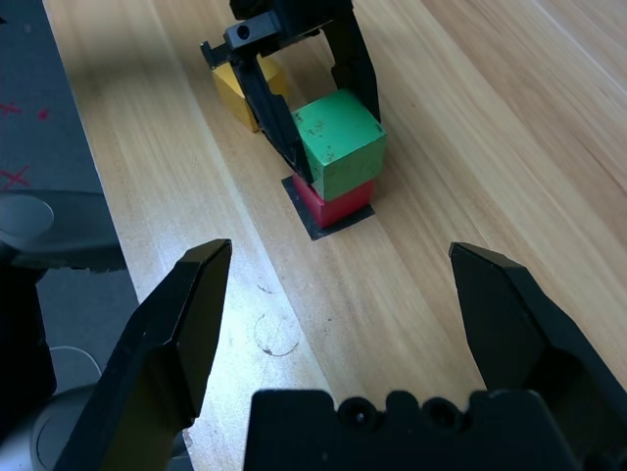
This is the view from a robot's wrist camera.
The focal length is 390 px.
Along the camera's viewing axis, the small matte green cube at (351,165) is 21 centimetres out.
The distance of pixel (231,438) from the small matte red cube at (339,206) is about 15 centimetres.
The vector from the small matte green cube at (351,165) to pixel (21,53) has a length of 170 centimetres.
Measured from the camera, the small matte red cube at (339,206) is 25 centimetres away.
